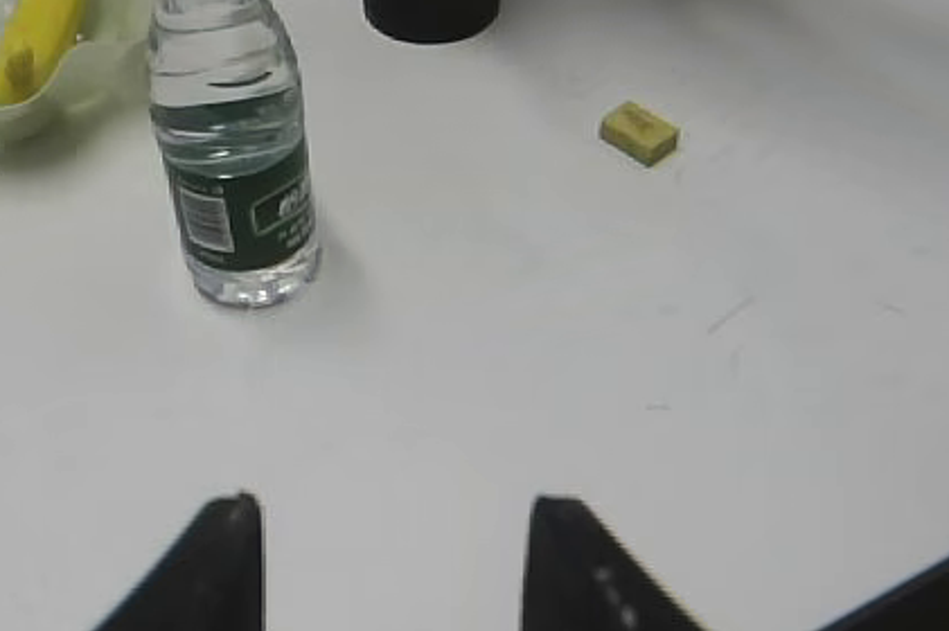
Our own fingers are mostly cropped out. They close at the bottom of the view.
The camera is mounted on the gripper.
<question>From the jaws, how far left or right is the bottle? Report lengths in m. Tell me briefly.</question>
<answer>Estimate: 0.055 m to the left.</answer>
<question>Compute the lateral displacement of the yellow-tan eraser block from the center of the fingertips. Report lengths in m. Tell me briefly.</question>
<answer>0.121 m to the right.</answer>
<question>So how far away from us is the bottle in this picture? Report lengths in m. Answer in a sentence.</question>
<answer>I'd estimate 0.399 m.</answer>
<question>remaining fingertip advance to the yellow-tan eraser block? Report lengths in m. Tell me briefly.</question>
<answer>0.416 m forward.</answer>
